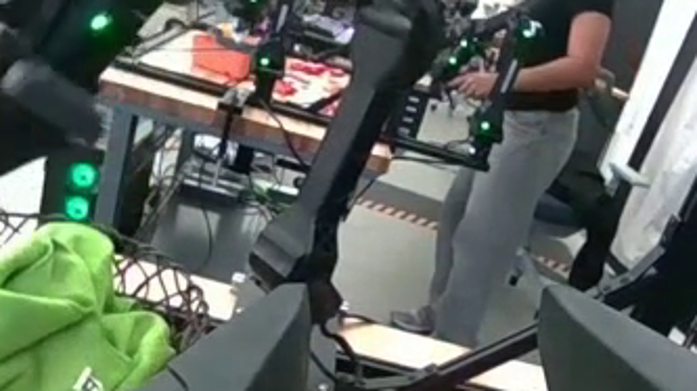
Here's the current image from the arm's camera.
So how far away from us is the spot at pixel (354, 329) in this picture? 0.86 metres
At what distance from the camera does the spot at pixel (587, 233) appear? 3.23 metres
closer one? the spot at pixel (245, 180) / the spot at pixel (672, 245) The spot at pixel (672, 245)
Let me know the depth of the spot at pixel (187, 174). 2.77 metres
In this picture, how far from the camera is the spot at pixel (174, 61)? 1.96 metres
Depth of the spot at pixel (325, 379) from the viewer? 0.72 metres
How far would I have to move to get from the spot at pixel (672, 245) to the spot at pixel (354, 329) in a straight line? 0.39 metres
